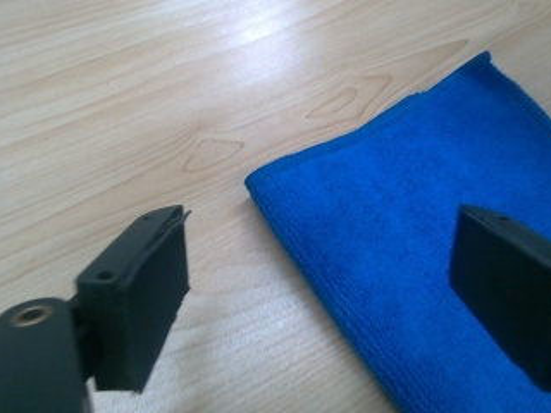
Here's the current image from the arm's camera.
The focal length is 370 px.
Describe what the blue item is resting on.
The blue cloth is lying on a light wood-grain surface.
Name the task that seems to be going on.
Probably picking up or folding a cloth.
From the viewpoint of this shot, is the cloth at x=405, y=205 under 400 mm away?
Yes
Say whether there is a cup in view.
No, there isn't.
